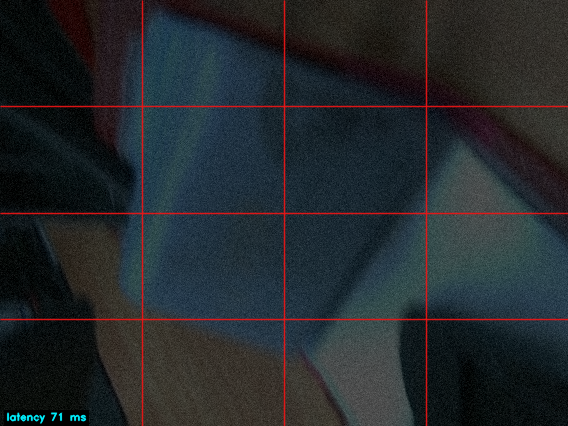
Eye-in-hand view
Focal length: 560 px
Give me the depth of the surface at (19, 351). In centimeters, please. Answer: 10.2 centimetres
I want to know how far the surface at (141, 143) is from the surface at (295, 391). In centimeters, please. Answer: 10.8 centimetres
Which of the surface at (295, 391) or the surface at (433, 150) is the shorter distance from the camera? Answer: the surface at (433, 150)
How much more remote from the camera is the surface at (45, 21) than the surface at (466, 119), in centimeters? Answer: 3.5 centimetres
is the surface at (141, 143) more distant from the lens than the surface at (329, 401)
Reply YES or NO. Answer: NO
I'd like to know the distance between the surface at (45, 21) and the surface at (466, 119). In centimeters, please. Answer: 12.4 centimetres
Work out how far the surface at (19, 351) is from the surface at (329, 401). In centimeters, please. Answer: 11.5 centimetres
